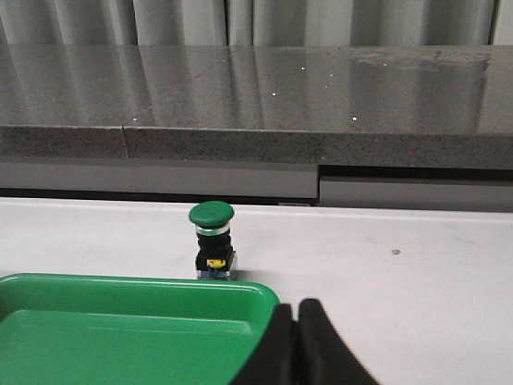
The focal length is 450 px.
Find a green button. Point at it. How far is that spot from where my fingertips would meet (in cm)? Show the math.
Where the fingertips would meet: at (304, 336), depth ≈ 11.7 cm
Green button: at (213, 213), depth ≈ 38.5 cm
Ahead = object depth - fingertip depth = 38.5 - 11.7 = 26.8 cm
Right of the fingertips ≈ -7.1 cm
Down from the fingertips ≈ -3.0 cm
Total distance = √(ahead² + right² + down²) = √(26.8² + (-7.1)² + (-3.0)²) = 27.9 cm
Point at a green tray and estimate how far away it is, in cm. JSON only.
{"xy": [112, 360], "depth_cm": 34.1}
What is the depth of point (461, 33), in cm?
111.1
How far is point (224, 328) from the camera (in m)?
0.369
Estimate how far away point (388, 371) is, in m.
0.329
